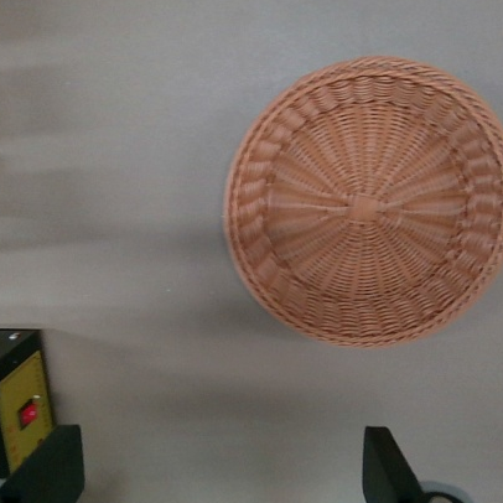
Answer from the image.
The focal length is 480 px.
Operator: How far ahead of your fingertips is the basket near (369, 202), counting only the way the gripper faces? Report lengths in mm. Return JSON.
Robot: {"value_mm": 380}
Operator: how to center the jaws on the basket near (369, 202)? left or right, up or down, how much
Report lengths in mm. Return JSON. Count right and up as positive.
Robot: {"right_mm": 132, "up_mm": 76}
